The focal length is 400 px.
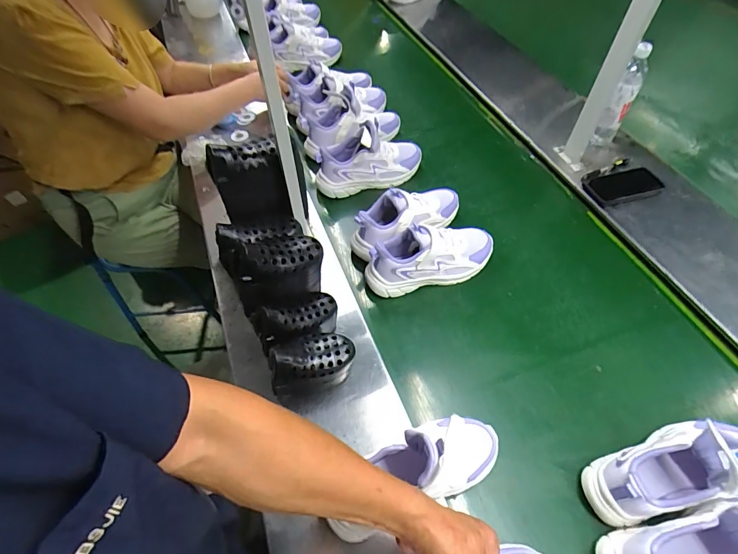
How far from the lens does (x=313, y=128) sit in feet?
3.126

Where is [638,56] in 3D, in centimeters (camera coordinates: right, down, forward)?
(53.2, -43.5, 79.1)

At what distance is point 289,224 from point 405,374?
1.099ft

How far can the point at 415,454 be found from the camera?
50.2cm

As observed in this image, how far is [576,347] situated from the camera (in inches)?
27.25

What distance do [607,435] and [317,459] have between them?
19.51 inches

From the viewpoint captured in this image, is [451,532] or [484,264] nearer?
[451,532]

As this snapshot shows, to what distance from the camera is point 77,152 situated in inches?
34.40

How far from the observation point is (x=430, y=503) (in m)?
0.390

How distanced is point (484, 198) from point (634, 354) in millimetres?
428

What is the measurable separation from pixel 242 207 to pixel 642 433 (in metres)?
0.753

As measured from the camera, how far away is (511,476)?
0.599 metres

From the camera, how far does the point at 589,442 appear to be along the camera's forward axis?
1.993ft

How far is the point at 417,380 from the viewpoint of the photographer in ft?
2.217

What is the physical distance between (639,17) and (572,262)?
0.432m

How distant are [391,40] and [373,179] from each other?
90.1 cm

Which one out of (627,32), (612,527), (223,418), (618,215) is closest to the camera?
(223,418)

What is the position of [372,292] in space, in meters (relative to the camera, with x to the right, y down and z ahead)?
(0.007, 0.030, 0.768)

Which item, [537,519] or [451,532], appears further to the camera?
[537,519]

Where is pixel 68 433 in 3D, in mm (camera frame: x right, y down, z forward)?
(-155, 81, 207)

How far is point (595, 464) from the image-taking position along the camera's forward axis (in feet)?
1.866

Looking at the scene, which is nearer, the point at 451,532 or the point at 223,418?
the point at 223,418

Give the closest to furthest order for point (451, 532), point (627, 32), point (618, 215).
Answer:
point (451, 532)
point (627, 32)
point (618, 215)
